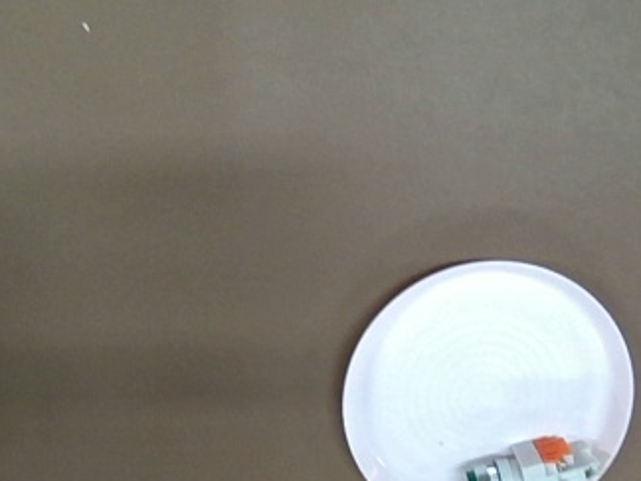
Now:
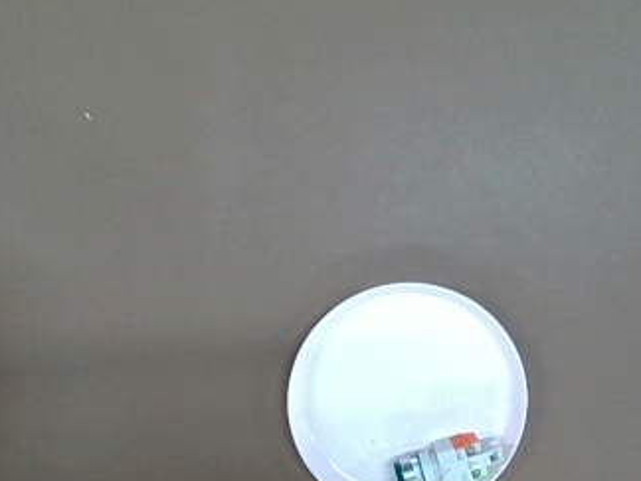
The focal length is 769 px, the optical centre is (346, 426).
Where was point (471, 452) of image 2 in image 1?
[563, 466]
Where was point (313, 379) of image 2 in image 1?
[374, 371]
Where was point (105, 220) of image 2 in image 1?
[113, 168]
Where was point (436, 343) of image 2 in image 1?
[525, 332]
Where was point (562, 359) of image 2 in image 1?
out of view
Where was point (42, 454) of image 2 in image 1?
[42, 452]
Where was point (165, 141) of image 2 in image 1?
[189, 64]
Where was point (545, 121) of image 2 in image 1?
out of view
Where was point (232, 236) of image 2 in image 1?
[276, 192]
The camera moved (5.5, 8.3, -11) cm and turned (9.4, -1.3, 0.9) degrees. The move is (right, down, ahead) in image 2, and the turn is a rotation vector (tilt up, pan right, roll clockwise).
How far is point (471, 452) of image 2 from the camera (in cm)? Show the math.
In image 1: (563, 466)
Lens distortion: small
Without the rotation = (563, 466) rotated by (-9.4, 1.3, -0.9) degrees = (589, 592)
Disparity in y = 592 - 452 = 140 px
Pixels from centre = 592 - 426 = 166 px
Depth = (focal length × move down - pixels from centre × move ahead) / disparity = (769 × 8.3 - 166 × (-11)) / 140 = (6382.7 - (-1826)) / 140 = 8208.7 / 140 = 58.6 cm
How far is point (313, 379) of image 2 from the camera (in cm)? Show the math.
In image 1: (374, 371)
Lens distortion: small
Without the rotation = (374, 371) rotated by (-9.4, 1.3, -0.9) degrees = (392, 497)
Disparity in y = 497 - 379 = 118 px
Pixels from centre = 497 - 426 = 71 px
Depth = (focal length × move down - pixels from centre × move ahead) / disparity = (769 × 8.3 - 71 × (-11)) / 118 = (6382.7 - (-781)) / 118 = 7163.7 / 118 = 60.7 cm
